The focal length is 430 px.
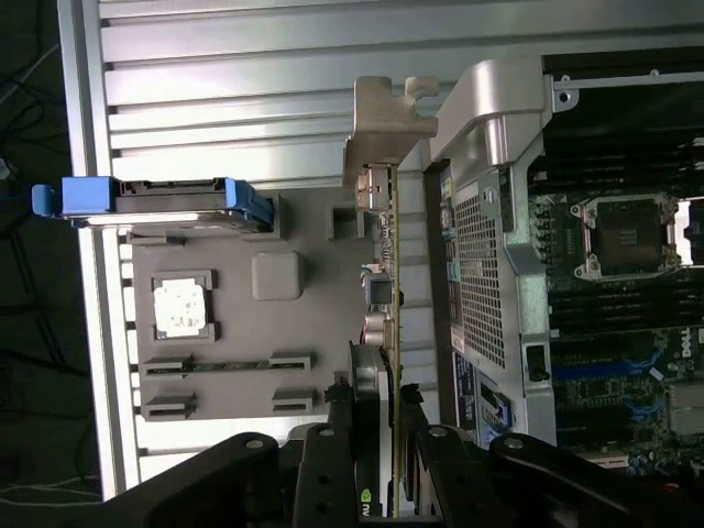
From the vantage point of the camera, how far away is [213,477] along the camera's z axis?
0.087 metres

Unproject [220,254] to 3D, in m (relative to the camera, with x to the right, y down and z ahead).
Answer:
(-0.120, -0.014, 0.398)

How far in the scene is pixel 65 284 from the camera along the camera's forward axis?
4.056 ft

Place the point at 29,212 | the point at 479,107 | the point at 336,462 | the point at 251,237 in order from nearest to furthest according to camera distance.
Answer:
the point at 336,462, the point at 479,107, the point at 251,237, the point at 29,212

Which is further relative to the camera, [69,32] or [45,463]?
[45,463]

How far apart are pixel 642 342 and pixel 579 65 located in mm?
277

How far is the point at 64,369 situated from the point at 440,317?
1.275 meters

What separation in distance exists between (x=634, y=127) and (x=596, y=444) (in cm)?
28.3

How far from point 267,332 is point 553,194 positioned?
289mm

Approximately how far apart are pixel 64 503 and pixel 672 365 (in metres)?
1.567

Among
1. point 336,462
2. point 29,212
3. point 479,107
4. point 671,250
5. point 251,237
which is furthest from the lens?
point 29,212

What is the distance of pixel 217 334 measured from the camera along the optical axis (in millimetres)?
393

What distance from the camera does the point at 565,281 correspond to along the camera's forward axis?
15.34 inches

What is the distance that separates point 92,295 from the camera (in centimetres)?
40.3

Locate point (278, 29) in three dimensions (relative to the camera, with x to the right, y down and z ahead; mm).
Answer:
(-67, -224, 401)

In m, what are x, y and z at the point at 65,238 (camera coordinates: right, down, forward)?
(-0.823, -0.090, 1.236)

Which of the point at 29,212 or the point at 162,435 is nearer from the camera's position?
the point at 162,435

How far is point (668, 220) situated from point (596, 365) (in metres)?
0.146

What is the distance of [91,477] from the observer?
126.1cm

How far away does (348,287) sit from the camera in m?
0.402

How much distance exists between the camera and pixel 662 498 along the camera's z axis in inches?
3.10

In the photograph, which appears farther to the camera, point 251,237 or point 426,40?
point 426,40

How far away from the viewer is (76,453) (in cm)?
125.9
